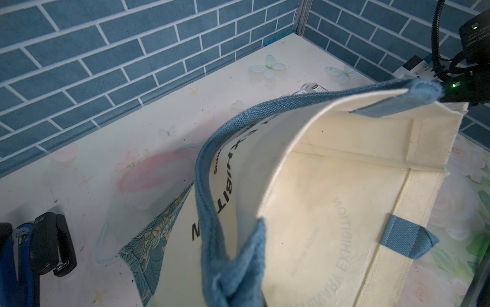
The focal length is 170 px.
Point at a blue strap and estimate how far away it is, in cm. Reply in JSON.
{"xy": [405, 237], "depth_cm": 21.1}
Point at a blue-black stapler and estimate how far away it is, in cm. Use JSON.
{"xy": [50, 250], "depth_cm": 27.1}
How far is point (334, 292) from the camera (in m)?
0.201
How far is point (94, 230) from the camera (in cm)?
32.4
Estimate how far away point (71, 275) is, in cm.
29.1
